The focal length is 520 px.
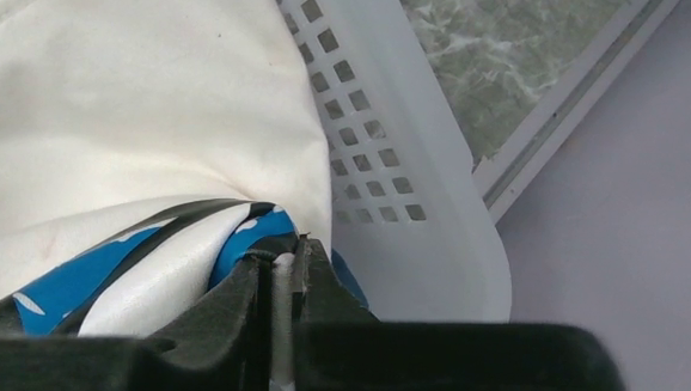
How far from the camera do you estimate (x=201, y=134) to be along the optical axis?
0.563 feet

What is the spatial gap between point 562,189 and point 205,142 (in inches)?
9.32

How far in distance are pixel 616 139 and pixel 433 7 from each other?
14.7cm

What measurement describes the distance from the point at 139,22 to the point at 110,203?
6.3cm

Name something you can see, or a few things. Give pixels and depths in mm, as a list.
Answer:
- basket wall (395, 144): 163 mm

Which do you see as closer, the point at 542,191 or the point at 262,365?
the point at 262,365

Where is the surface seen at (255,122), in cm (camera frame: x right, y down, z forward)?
(-3.0, -2.4, 17.0)

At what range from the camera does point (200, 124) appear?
0.562 feet

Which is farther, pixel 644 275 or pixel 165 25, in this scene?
pixel 644 275

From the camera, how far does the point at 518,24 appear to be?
0.298 m

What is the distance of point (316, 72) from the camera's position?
0.176 metres

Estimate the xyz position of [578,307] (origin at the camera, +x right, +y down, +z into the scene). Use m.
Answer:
(0.111, 0.054, 0.256)

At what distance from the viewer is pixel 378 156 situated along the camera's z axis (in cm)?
17.2

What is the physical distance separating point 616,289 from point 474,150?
98 mm

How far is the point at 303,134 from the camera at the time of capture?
16.8cm

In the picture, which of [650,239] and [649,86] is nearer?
[650,239]

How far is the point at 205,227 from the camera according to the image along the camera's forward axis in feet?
0.440

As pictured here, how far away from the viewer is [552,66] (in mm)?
310
